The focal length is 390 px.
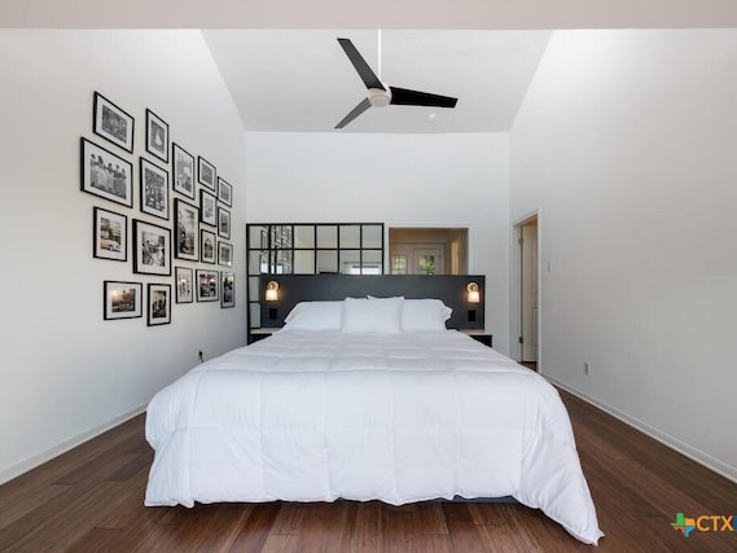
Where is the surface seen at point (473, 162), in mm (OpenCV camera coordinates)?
(1394, -1513, 5210)

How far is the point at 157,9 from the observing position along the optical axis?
1862 mm

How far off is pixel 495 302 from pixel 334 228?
2326 millimetres

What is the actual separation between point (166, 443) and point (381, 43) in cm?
377

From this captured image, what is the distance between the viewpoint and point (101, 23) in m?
1.98

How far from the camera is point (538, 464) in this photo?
1640 mm

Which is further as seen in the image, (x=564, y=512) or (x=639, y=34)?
(x=639, y=34)

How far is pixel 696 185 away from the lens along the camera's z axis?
7.52 ft

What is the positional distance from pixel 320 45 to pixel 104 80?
6.64 ft

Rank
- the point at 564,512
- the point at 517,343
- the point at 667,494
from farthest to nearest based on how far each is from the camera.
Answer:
the point at 517,343 > the point at 667,494 > the point at 564,512

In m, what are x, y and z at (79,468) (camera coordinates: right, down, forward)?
(-1.54, 1.02, 2.12)

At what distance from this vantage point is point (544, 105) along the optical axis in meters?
4.19

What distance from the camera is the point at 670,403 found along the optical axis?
2437mm

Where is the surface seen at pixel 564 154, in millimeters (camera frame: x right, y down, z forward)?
(1907, -1187, 3813)

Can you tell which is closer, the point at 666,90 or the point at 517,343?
the point at 666,90

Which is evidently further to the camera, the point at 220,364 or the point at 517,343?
the point at 517,343

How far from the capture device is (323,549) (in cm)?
145

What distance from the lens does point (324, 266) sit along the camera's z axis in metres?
5.04

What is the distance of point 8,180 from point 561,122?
14.1ft

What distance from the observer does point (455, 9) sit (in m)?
1.83

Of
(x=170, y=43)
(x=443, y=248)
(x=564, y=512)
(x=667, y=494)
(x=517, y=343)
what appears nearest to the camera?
(x=564, y=512)

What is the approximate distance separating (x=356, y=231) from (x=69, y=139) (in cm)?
321

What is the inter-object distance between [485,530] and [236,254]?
162 inches
